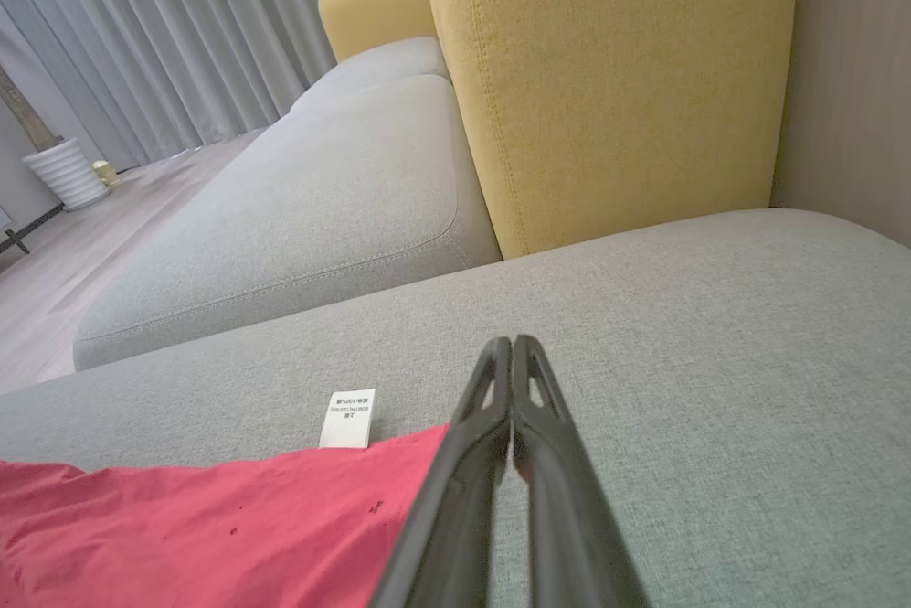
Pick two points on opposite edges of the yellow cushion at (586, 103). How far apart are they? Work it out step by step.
Physical size: about 31.1 cm
Opposite edges: (460, 103), (781, 103)
Size in the image = 781 - 460 = 321 px
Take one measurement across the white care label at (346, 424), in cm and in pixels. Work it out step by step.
Physical size: about 3.0 cm
Opposite edges: (343, 447), (351, 391)
Size in the image = sqrt((351 - 343)^2 + (447 - 391)^2) = 57 px
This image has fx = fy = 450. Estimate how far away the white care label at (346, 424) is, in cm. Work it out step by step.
Distance = focal length * physical size / size in the image = 450 * 3.0 / 57 = 23.7 cm
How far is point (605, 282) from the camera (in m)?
0.323
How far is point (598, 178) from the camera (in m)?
0.441
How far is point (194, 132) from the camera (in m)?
3.306
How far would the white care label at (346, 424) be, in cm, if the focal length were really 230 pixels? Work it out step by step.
Distance = focal length * physical size / size in the image = 230 * 3.0 / 57 = 12.1 cm
